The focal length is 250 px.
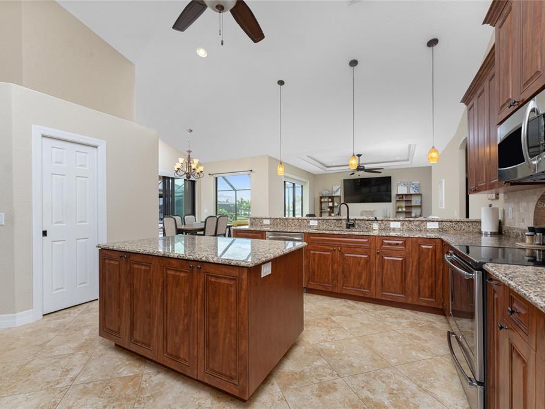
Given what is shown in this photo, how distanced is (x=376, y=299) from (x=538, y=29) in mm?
2621

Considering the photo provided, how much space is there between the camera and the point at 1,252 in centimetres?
240

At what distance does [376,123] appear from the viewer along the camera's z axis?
5363 mm

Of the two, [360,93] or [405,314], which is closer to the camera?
[405,314]

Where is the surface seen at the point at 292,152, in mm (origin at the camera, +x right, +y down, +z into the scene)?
(558, -1487, 7124)

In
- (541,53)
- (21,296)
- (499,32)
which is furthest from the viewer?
(21,296)

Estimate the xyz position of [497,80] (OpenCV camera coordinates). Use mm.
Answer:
(1588, -879, 1801)

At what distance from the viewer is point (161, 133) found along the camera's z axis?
621 centimetres

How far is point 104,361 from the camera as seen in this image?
183cm

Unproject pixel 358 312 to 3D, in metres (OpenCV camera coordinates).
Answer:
(0.94, 1.19, 2.75)

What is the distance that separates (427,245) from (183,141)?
6168 mm

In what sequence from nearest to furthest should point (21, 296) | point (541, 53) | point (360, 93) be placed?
point (541, 53) → point (21, 296) → point (360, 93)

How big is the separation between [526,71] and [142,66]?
480cm

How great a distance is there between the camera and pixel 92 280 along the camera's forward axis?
3063mm

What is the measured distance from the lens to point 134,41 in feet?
11.8

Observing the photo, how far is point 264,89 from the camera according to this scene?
4608 millimetres

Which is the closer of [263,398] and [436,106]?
[263,398]

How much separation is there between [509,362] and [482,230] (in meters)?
2.00

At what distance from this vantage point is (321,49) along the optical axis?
359 cm

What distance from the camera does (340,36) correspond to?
3360 mm

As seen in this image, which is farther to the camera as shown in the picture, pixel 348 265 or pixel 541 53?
pixel 348 265

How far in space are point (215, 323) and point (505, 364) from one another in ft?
4.63

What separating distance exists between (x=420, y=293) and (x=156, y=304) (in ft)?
8.61
